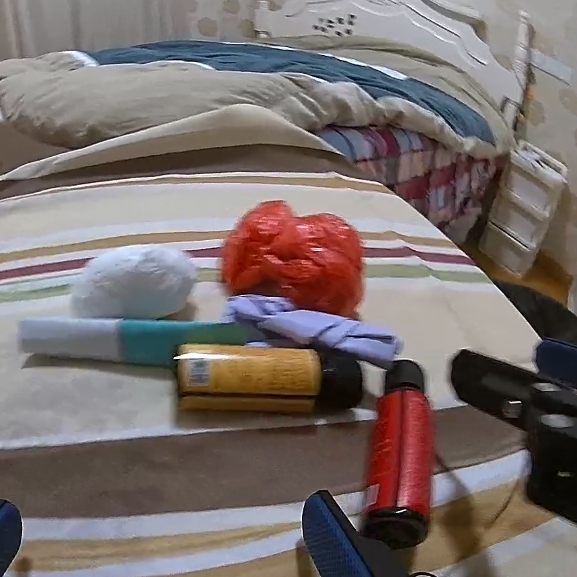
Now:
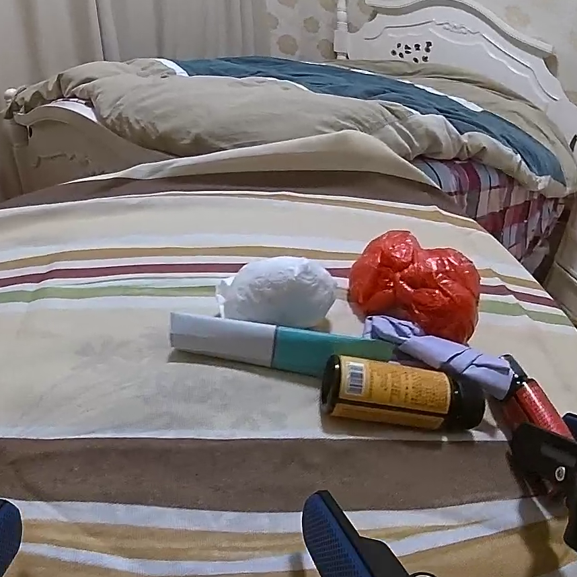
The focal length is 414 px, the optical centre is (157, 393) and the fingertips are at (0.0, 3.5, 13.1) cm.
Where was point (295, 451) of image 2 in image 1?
[140, 450]
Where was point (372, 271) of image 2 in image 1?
[238, 248]
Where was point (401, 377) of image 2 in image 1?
[254, 361]
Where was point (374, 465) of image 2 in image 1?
[230, 459]
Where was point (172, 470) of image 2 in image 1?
[17, 480]
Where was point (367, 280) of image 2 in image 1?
[233, 257]
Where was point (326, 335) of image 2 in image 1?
[178, 323]
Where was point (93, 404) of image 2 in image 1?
out of view
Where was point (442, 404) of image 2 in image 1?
[305, 385]
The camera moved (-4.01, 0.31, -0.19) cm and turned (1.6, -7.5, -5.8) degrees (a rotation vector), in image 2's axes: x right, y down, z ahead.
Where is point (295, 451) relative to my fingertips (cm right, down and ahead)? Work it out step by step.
Same point in image 1: (140, 450)
Lens distortion: small
Without the rotation = (140, 450) rotated by (-1.6, 7.5, 5.8) degrees = (188, 463)
Shift in x = 188 - 295 = -107 px
Pixels from centre = 188 - 157 = 31 px
Depth = (focal length · move right - pixels from centre · move ahead) / shift = (414 · (-4.01) - 31 · (-0.19)) / (-107) = (-1660.14 - (-5.89)) / (-107) = -1654.25 / (-107) = 15.5 cm
Right of the camera ≈ 5.4 cm
Down from the camera ≈ 2.3 cm
From the fingertips = (right, down, depth) - fingertips = (5.4, 2.3, 15.5) - (0.0, 3.5, 13.1) = (5.4, -1.2, 2.4) cm
Would closing now pinch that exact spot? no
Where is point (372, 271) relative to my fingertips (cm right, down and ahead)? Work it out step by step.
Same point in image 1: (238, 248)
Lens distortion: too large to triangulate
Estimated depth ≈ 18.0 cm
Right of the camera ≈ 10.8 cm
Down from the camera ≈ -6.1 cm
From the fingertips = (right, down, depth) - fingertips = (10.8, -6.1, 18.0) - (0.0, 3.5, 13.1) = (10.8, -9.6, 4.9) cm
Would closing now pinch that exact spot? no
